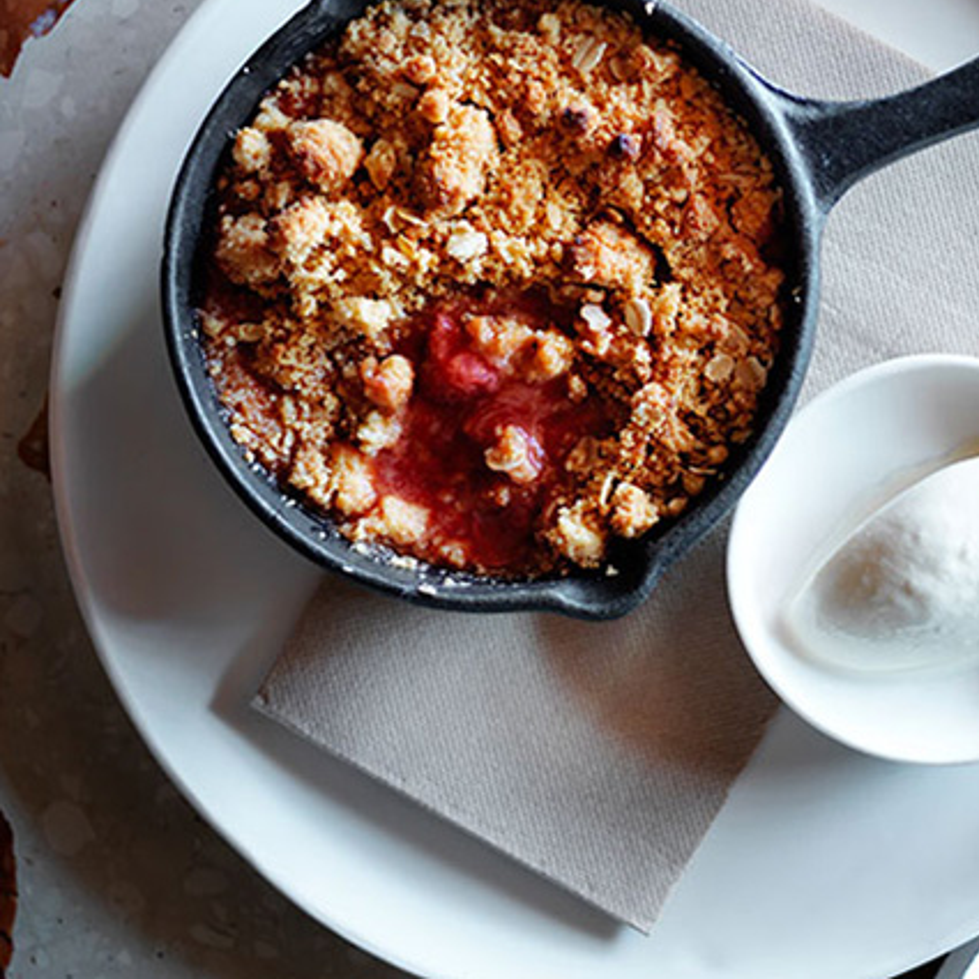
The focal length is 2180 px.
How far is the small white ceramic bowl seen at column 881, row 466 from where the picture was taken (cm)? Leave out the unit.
51.5

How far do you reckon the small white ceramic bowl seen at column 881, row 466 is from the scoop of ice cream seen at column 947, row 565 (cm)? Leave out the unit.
3.7

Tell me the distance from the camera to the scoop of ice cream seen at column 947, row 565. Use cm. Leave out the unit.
48.8

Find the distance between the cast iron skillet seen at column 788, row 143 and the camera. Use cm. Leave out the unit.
47.1

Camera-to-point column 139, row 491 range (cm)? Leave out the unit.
51.3

